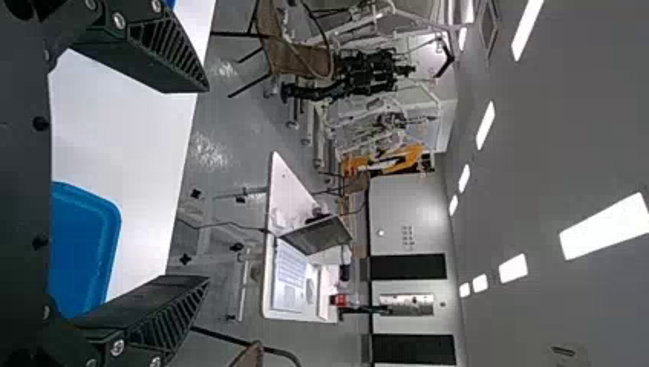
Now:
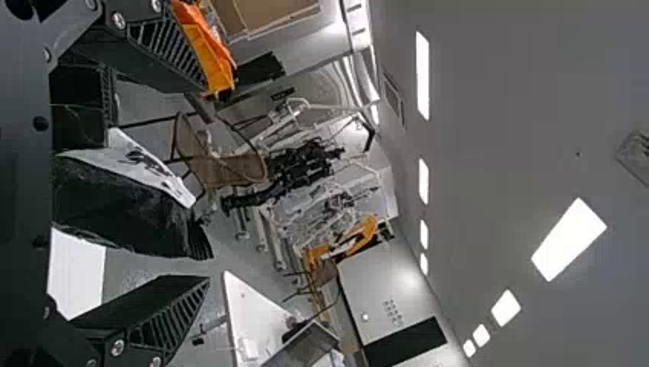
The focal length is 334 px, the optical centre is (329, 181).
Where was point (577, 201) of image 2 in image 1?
[636, 196]
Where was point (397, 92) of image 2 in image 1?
[495, 18]
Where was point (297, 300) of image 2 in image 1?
[325, 198]
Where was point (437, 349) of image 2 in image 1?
[435, 280]
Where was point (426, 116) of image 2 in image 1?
[516, 56]
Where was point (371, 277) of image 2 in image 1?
[398, 200]
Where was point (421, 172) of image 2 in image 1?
[487, 115]
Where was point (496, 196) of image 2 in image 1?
[554, 164]
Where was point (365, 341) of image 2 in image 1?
[373, 252]
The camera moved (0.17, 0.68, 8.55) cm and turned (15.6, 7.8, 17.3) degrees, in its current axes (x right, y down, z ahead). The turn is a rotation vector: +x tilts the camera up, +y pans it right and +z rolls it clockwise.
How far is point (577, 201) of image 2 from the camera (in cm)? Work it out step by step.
Match in image 1: (636, 196)
Lens distortion: small
With the camera's turn undone = (636, 196) rotated by (-15.6, -7.8, -17.3) degrees = (569, 203)
Disparity in x = 569 - 577 = -8 px, too small to triangulate
Depth by eye ≈ 232.8 cm
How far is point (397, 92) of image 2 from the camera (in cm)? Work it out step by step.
Match in image 1: (495, 18)
Lens distortion: small
With the camera's turn undone = (495, 18) rotated by (-15.6, -7.8, -17.3) degrees = (394, 94)
Disparity in x = 394 - 397 = -3 px, too small to triangulate
Depth by eye ≈ 553.9 cm
